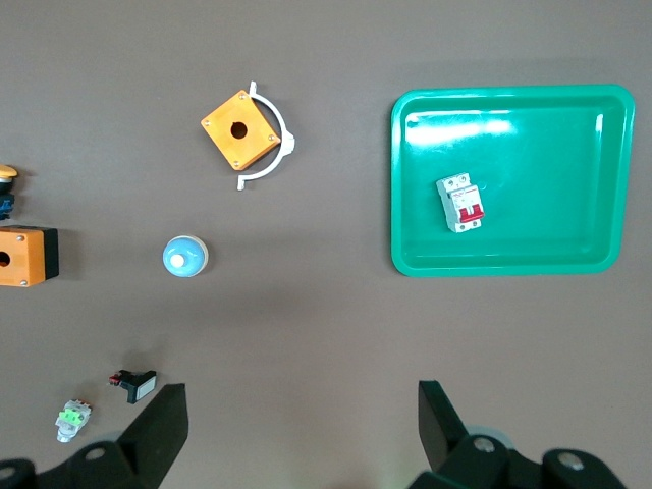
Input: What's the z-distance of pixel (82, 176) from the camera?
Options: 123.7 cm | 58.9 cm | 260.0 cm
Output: 58.9 cm
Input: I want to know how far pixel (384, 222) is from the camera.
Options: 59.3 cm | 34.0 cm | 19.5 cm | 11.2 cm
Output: 59.3 cm
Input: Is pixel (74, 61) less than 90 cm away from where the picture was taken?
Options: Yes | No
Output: Yes
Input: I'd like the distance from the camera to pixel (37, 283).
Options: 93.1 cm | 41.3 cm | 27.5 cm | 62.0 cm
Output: 62.0 cm
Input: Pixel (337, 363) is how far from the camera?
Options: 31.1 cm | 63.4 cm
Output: 63.4 cm
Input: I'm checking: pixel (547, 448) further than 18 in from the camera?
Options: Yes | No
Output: Yes
